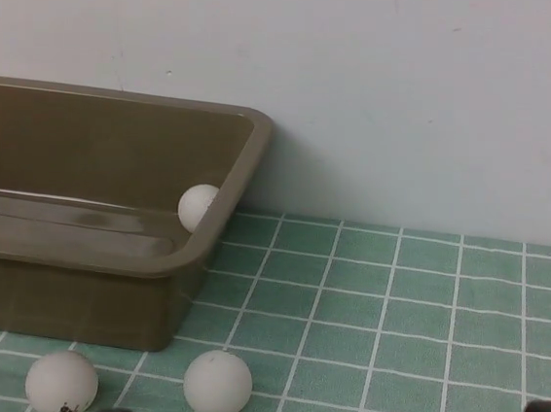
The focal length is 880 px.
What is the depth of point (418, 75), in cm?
63.4
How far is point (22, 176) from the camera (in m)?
0.725
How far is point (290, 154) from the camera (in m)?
0.695
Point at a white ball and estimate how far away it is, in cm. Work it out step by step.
Position in the image: (219, 375)
Edges: (184, 385), (251, 385)
Span in pixels = 251 - 184 = 67 px
Real span ≈ 3.9 cm
Depth = focal length × real span / span in pixels = 880 × 3.9 / 67 = 51.2 cm
